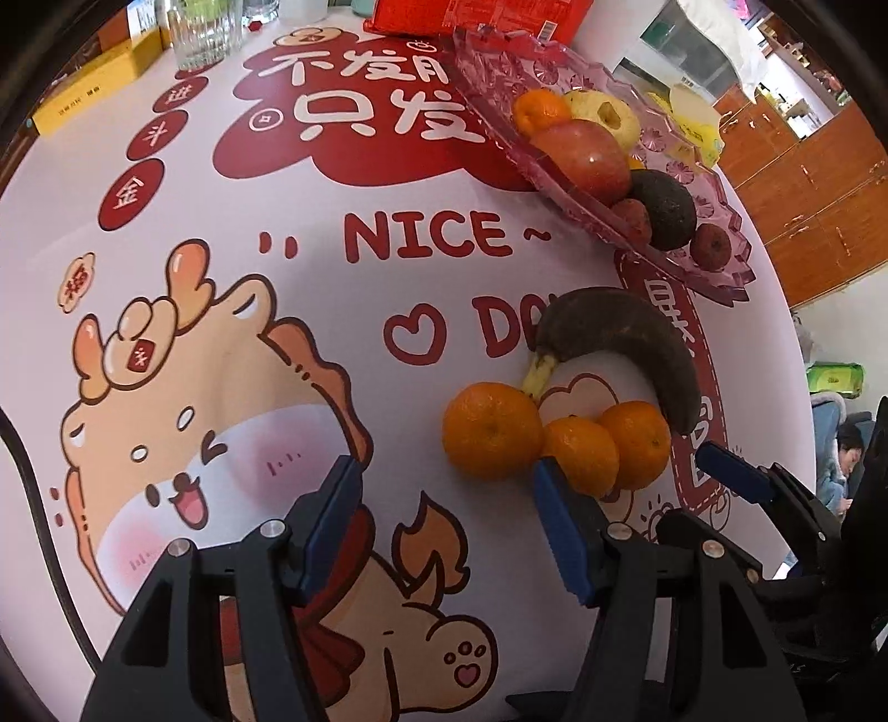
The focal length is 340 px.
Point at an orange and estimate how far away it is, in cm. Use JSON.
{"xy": [492, 430], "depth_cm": 12.0}
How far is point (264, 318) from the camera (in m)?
0.137
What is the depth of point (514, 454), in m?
0.122
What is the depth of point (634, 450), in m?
0.137
